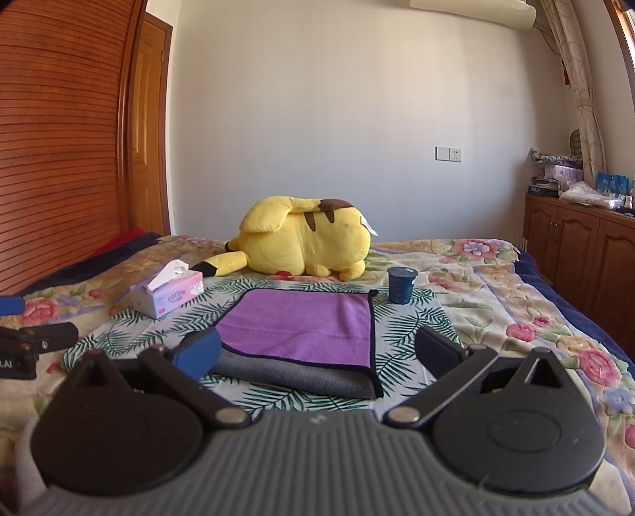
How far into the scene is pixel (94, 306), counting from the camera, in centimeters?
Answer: 54.2
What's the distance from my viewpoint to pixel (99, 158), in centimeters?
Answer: 76.8
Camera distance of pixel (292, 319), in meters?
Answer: 0.531
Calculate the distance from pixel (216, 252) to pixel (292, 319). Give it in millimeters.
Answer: 602
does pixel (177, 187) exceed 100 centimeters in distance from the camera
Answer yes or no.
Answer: Yes.
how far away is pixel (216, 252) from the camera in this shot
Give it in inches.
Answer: 40.1
